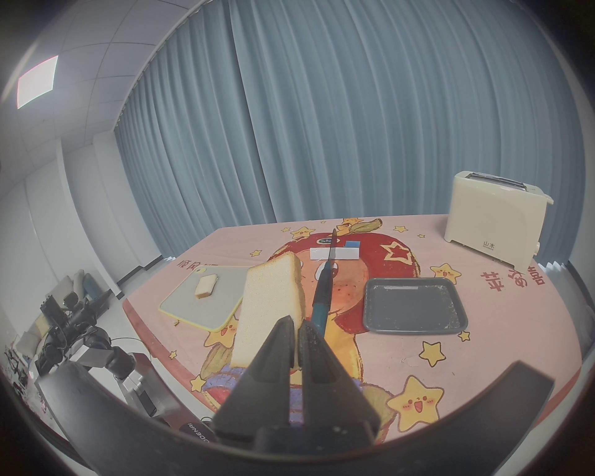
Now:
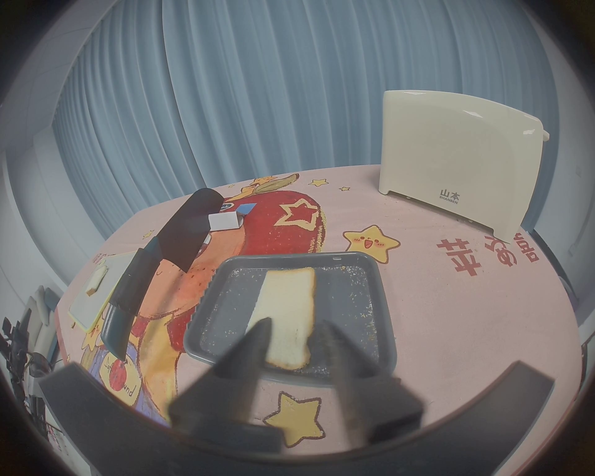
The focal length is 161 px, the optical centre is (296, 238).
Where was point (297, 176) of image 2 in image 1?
[380, 221]
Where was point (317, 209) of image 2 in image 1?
[408, 250]
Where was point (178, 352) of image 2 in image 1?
[352, 334]
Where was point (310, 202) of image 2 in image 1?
[401, 245]
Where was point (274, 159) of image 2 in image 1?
[338, 195]
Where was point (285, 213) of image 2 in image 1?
[387, 251]
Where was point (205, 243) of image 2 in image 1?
[335, 268]
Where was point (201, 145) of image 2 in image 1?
[274, 177]
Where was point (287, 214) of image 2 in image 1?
[390, 252]
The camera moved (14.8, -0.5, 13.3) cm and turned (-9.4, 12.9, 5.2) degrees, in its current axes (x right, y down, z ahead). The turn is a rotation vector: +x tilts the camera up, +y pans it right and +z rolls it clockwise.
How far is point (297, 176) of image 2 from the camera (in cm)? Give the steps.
In image 1: (380, 221)
Lens distortion: too large to triangulate
Depth by eye: about 39.2 cm
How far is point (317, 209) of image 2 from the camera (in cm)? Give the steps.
In image 1: (408, 250)
Lens distortion: too large to triangulate
Depth by eye: about 24.4 cm
